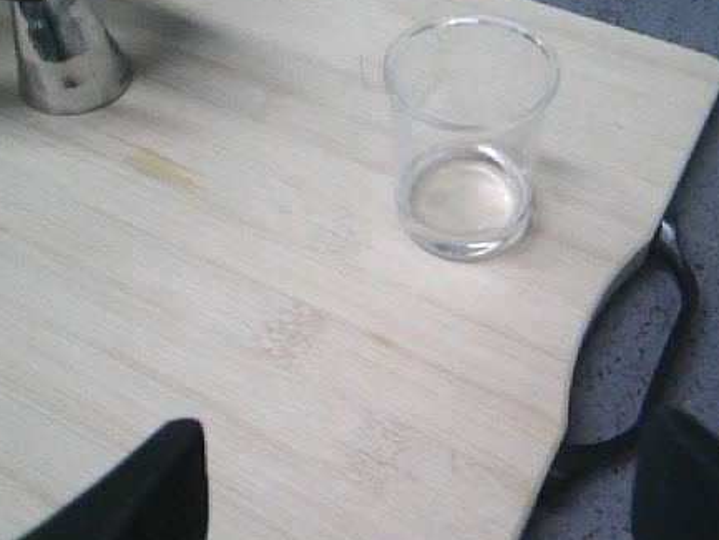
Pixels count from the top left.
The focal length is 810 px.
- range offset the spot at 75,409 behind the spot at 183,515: 128 mm
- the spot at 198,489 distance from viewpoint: 110 mm
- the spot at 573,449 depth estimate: 221 mm
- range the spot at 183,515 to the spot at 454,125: 139 mm
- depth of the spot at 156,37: 331 mm
